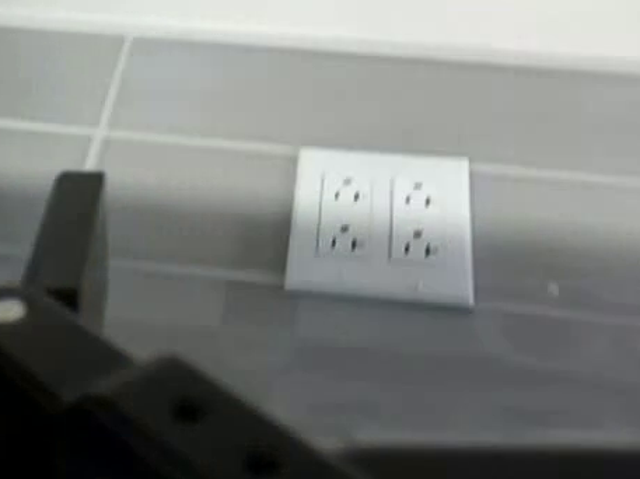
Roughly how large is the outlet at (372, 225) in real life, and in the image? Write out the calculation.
True span ~ 13.0 cm
Edges: (290, 220), (473, 233)
Span in pixels = sqrt((473 - 290)**2 + (233 - 220)**2) = 183 px
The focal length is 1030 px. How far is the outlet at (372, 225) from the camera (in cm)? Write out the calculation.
Depth = focal length * true span / span in pixels = 1030 * 13.0 / 183 = 73.2 cm
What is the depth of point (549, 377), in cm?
66.3
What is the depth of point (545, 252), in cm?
72.0
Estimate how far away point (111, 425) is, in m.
0.089
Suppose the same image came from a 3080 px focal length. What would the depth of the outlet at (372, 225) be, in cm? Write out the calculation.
Depth = focal length * true span / span in pixels = 3080 * 13.0 / 183 = 218.8 cm
